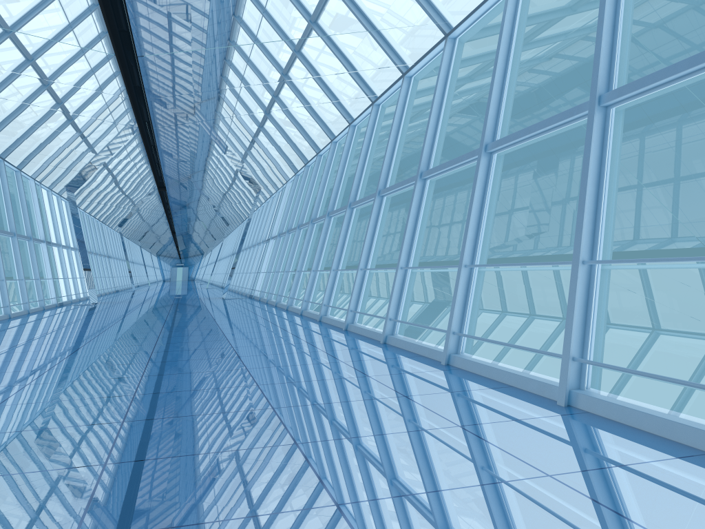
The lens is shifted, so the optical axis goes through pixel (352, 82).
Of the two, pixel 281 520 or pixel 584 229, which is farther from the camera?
pixel 584 229

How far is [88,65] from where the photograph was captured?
780 cm

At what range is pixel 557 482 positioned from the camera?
260 cm

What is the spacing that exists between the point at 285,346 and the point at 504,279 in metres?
30.0

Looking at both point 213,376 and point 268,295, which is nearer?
point 213,376

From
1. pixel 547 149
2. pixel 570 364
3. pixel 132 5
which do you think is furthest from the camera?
pixel 547 149

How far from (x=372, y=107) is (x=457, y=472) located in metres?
10.3

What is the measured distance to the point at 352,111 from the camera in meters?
13.4

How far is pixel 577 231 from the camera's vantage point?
4.47 m

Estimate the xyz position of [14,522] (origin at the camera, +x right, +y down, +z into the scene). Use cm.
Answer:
(-136, 177, 235)

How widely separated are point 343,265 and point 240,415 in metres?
20.7

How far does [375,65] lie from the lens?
1014 cm

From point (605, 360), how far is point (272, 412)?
42499 millimetres

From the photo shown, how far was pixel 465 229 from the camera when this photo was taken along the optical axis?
6369 millimetres

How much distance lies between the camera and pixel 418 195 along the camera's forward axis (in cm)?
843

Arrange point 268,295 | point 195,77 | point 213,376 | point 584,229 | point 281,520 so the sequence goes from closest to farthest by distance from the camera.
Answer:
point 281,520 → point 584,229 → point 213,376 → point 195,77 → point 268,295

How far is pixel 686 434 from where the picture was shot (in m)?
3.10

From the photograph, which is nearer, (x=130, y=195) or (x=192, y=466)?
(x=192, y=466)

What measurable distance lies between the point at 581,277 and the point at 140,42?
5300mm

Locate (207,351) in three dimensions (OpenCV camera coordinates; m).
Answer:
(-1.83, 3.40, 7.37)

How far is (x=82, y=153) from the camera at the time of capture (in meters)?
14.6

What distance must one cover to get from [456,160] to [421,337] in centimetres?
2302

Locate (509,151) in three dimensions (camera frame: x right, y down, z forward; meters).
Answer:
(10.68, 4.66, 39.73)
